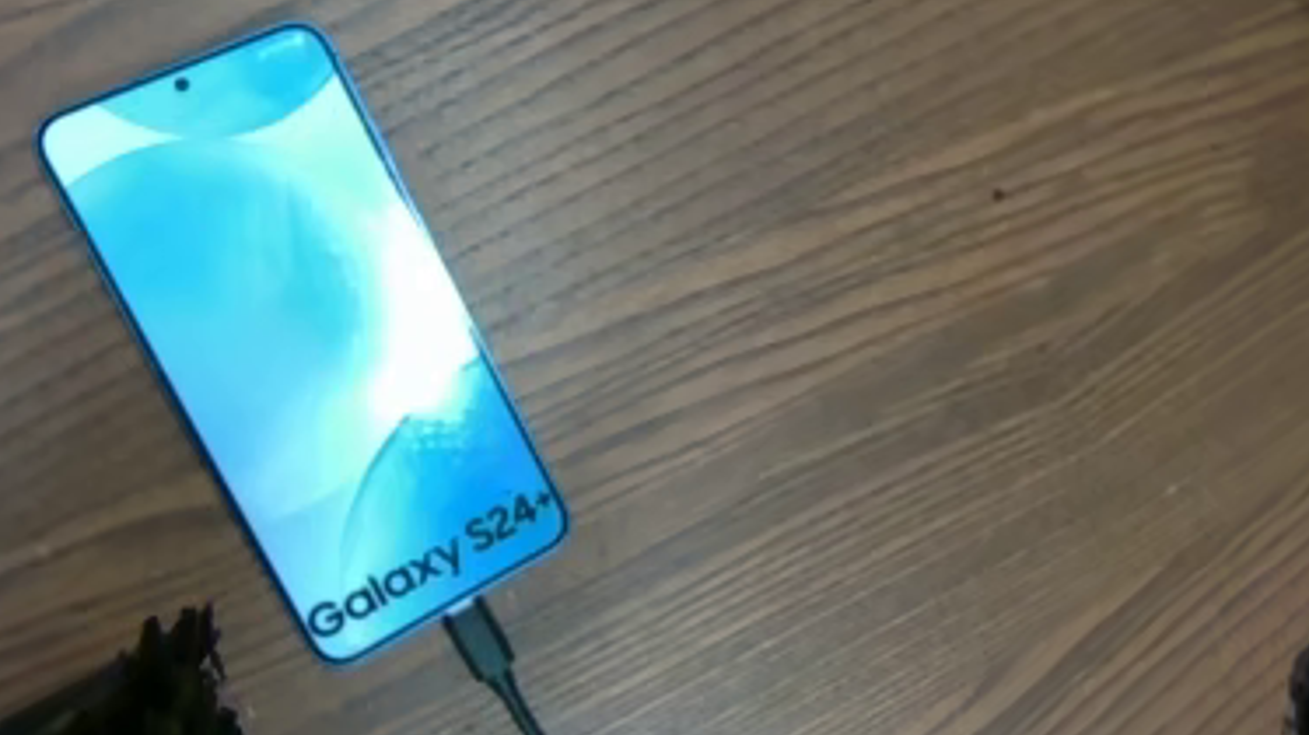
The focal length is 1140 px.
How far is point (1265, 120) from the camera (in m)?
0.421
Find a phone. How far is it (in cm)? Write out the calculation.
Position in the image: (274, 267)
Endpoints: (170, 71), (450, 604)
Size in the image = sqrt((450 - 170)^2 + (604 - 71)^2) = 602 px
Actual size ≈ 15.5 cm
Depth = focal length * actual size / size in the image = 1140 * 15.5 / 602 = 29.4 cm
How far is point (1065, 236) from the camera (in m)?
0.388
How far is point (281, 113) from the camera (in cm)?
29.4
